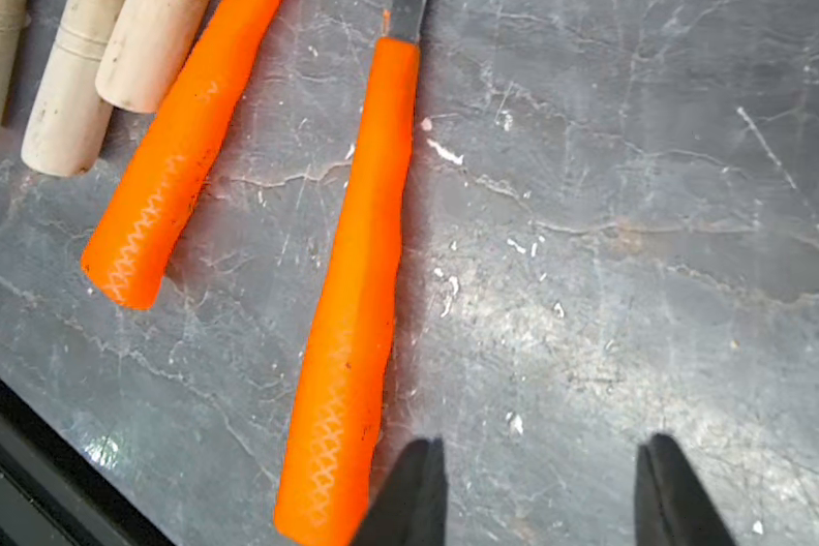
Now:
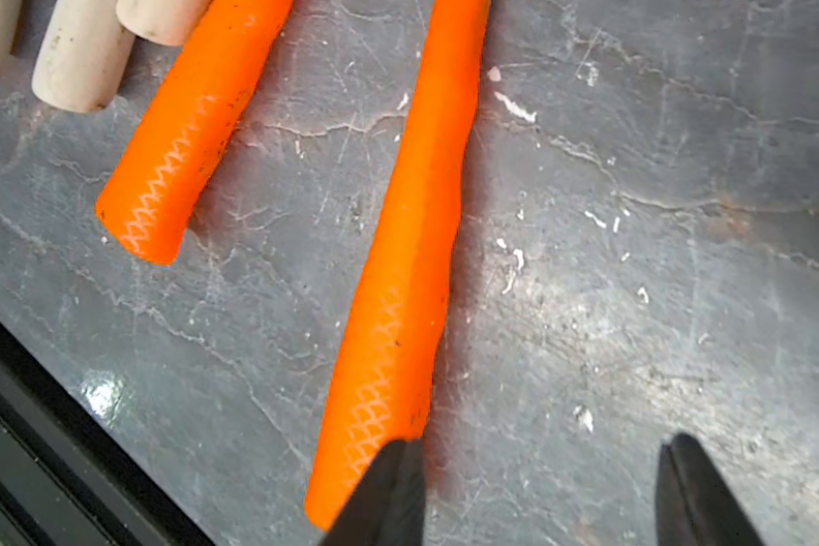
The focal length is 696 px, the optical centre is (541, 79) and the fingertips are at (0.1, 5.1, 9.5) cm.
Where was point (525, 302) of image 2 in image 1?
[461, 323]
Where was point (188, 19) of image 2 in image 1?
[159, 89]
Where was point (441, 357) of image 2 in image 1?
[389, 376]
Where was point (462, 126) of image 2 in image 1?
[399, 171]
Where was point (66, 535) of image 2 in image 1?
out of view
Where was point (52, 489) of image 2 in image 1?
[46, 527]
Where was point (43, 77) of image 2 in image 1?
[31, 146]
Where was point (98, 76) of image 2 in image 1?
[81, 142]
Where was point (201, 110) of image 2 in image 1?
[172, 169]
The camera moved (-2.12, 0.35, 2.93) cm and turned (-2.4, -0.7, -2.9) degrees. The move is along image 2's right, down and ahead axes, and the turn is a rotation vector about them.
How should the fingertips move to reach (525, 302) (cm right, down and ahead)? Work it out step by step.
In image 1: (461, 323)
Lens distortion: small
Corrected for the turn = (461, 323) rotated by (2.4, 0.7, 2.9) degrees = (459, 286)
Shift in x = 459 − 525 = -66 px
Pixels from centre = 459 − 541 = -82 px
Depth = (focal length × move right − pixels from centre × move ahead) ÷ shift = (696 × (-2.12) − (-82) × 2.93) ÷ (-66) = (-1475.52 − (-240.26)) ÷ (-66) = -1235.26 ÷ (-66) = 18.7 cm
Right of the camera ≈ -0.4 cm
Down from the camera ≈ 5.6 cm
From the fingertips = (right, down, depth) − fingertips = (-0.4, 5.6, 18.7) − (0.1, 5.1, 9.5) = (-0.5, 0.5, 9.2) cm
Would closing now pinch that exact spot? no
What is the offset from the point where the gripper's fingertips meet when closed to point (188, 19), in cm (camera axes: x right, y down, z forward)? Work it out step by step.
In image 1: (159, 89)
Lens distortion: small, but non-square pixels can throw off triangulation
Depth ≈ 21.2 cm
Right of the camera = (x − centre x) × depth ÷ focal length = (188 − 541) × 21.2 ÷ 696 = -10.8 cm
Down from the camera = (y − centre y) × depth ÷ focal length = (19 − 79) × 21.2 ÷ 696 = -1.8 cm
From the fingertips = (right, down, depth) − fingertips = (-10.8, -1.8, 21.2) − (0.1, 5.1, 9.5) = (-10.9, -6.9, 11.7) cm
Would closing now pinch that exact spot? no
